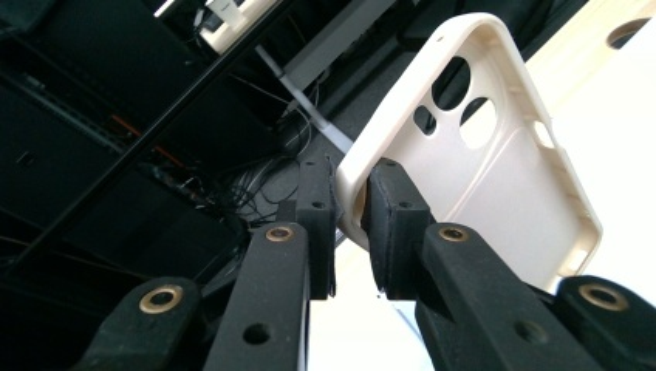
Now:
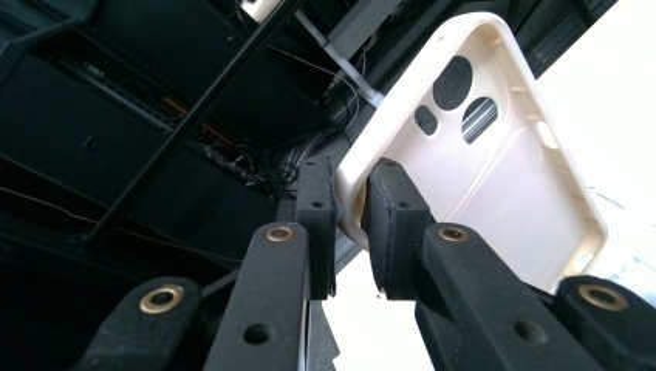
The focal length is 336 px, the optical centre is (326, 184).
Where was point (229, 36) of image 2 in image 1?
[187, 60]
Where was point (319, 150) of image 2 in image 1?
[271, 175]
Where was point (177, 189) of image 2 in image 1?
[121, 210]
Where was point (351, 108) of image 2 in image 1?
[304, 136]
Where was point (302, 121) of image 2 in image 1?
[255, 146]
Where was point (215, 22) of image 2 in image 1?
[173, 46]
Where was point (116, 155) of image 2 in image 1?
[56, 173]
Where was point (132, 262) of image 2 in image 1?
[65, 287]
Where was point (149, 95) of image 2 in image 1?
[95, 111]
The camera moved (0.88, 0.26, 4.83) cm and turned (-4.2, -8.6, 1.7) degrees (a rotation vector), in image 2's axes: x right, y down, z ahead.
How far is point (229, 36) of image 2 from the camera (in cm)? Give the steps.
Match in image 1: (187, 60)
Lens distortion: small
Corrected for the turn = (187, 60) rotated by (4.2, 8.6, -1.7) degrees = (236, 42)
Parallax in x = 236 − 229 = 7 px, too small to triangulate
Depth ≈ 130.5 cm
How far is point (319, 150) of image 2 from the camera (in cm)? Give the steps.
Match in image 1: (271, 175)
Lens distortion: small
Corrected for the turn = (271, 175) rotated by (4.2, 8.6, -1.7) degrees = (321, 151)
Parallax in x = 321 − 319 = 2 px, too small to triangulate
Depth ≈ 167.1 cm
